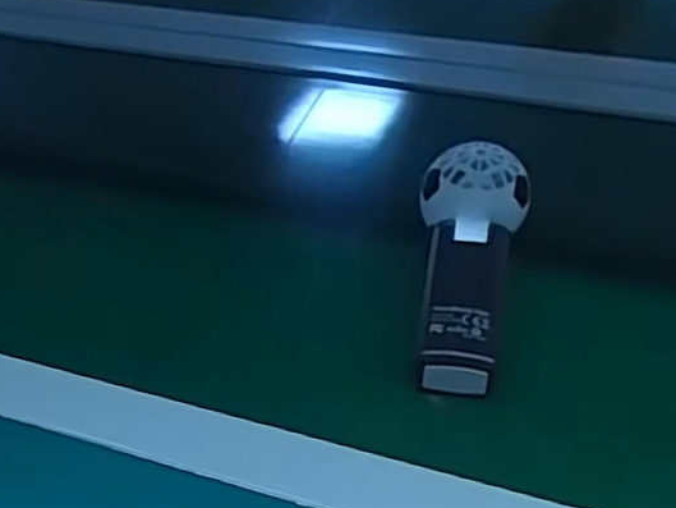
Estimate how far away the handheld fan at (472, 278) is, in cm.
48.3
